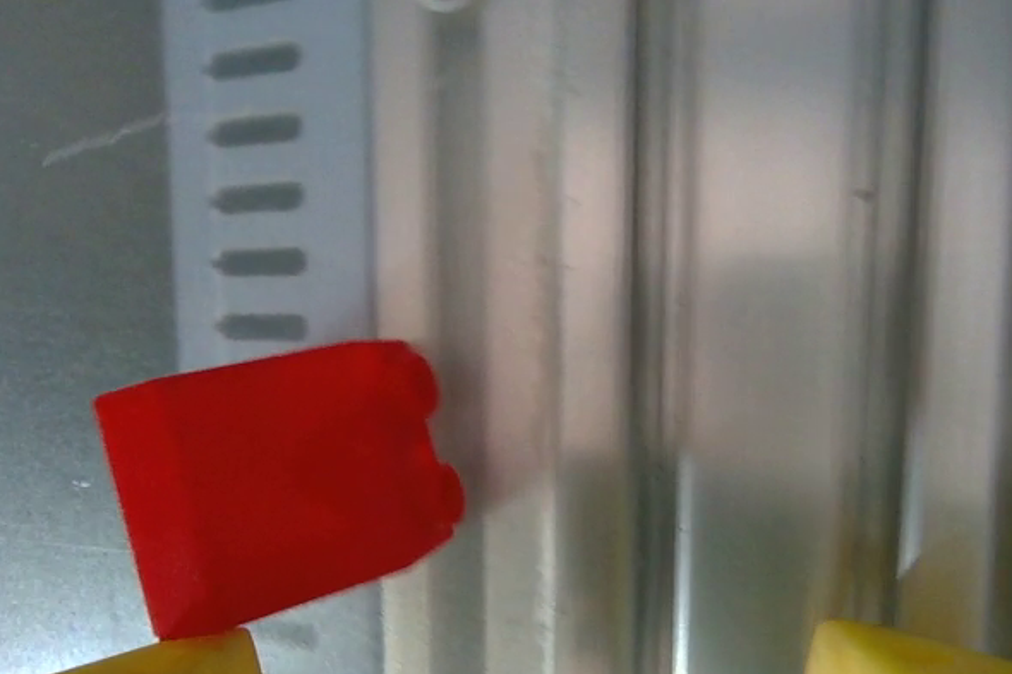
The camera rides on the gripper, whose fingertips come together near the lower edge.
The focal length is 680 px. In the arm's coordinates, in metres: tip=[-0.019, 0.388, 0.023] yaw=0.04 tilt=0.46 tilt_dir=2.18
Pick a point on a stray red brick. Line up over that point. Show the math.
Stray red brick: at (282, 482)
Spot straight below the gripper: (550, 628)
Gap right in the image ~ -0.030 m
Gap up in the image ~ 0.025 m
Image right, in the arm's axes = (cos(yaw), sin(yaw)) = (cos(0.04), sin(0.04)) = (0.999, 0.040)
Image up, in the arm's axes = (-sin(yaw), cos(yaw)) = (-0.040, 0.999)
Move = gap right * image right + gap up * image up = -0.030 * (0.999, 0.040) + 0.025 * (-0.040, 0.999) = (-0.031, 0.024) m
New position = tip + move = (-0.019, 0.388) + (-0.031, 0.024) = (-0.050, 0.412) m
Distance to move = sqrt((-0.031)**2 + 0.024**2) = 0.039 m
Lined up to begin with (within 0.02 m)? 0.039 >= 0.02, so no
